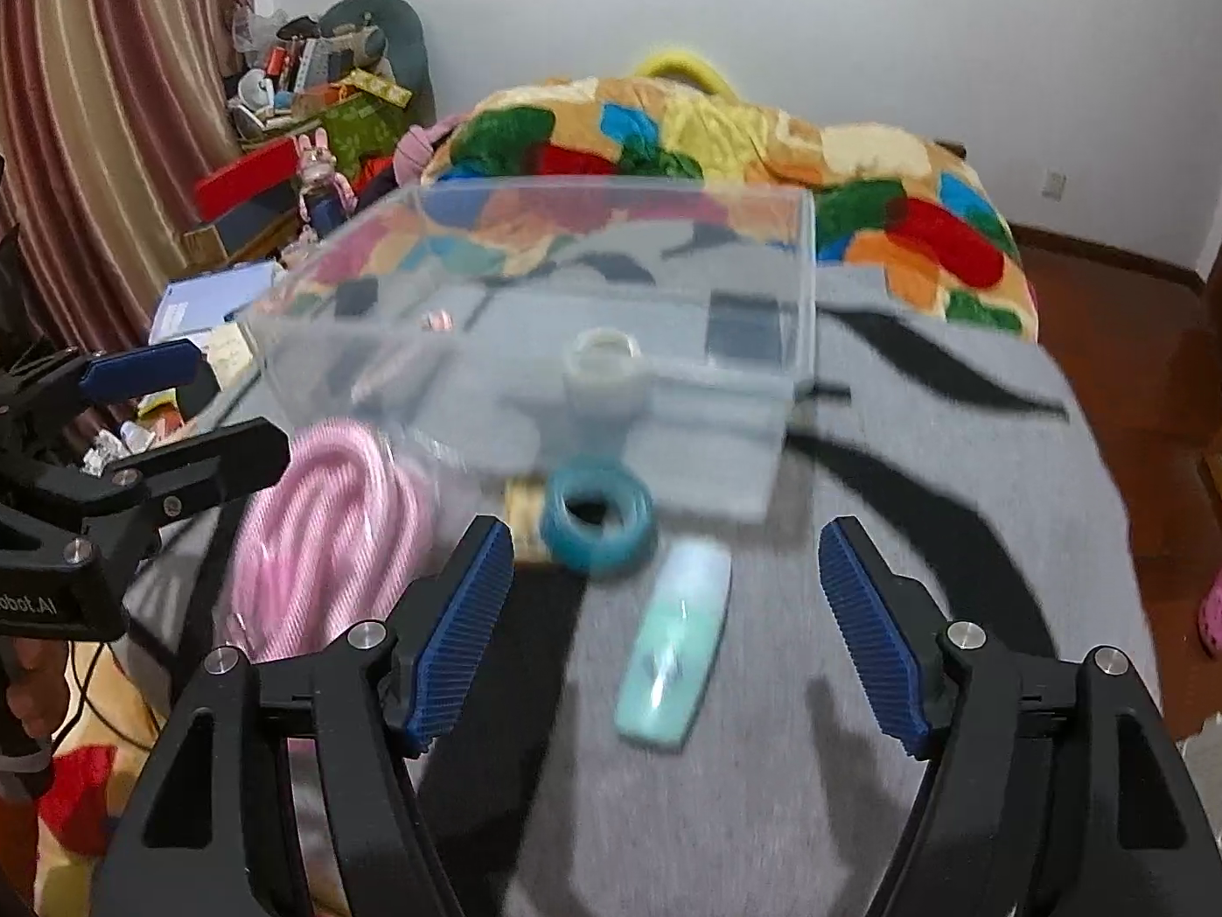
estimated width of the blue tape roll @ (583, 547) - 3.9 centimetres
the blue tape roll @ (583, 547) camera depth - 17.5 centimetres
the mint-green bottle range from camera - 15.3 centimetres
